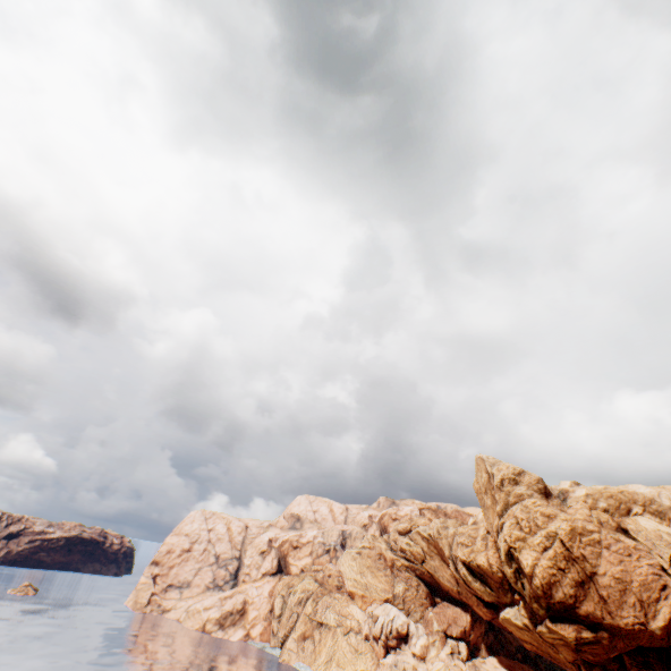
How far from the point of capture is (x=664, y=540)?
54.5 meters

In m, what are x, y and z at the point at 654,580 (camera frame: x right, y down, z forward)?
(42.37, 32.69, 47.42)

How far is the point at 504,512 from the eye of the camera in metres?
64.2

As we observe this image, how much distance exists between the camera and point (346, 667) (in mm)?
79846

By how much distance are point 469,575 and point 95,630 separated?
81123 millimetres

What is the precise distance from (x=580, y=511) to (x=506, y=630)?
132 ft

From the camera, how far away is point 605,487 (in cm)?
6482

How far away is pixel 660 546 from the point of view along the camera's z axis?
5336cm

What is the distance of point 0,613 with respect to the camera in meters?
81.9

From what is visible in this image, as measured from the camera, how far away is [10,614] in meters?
82.3

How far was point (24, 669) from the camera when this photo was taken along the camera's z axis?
5878 cm

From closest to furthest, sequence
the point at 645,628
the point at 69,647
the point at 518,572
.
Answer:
1. the point at 645,628
2. the point at 518,572
3. the point at 69,647

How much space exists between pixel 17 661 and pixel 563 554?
8669 cm

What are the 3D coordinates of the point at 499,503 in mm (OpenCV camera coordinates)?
(29822, 30707, 65318)

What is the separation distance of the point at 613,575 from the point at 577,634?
942cm

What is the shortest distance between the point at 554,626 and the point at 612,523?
19.8 metres

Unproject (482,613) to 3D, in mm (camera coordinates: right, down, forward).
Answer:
(32251, 60927, 79396)

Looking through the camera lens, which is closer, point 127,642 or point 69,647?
point 69,647

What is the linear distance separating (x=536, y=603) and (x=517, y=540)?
330 inches

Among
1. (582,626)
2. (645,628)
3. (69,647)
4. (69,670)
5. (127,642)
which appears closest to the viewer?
(645,628)

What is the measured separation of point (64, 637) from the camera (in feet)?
245

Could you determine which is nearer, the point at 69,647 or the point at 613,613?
the point at 613,613

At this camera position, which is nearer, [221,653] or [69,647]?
[69,647]
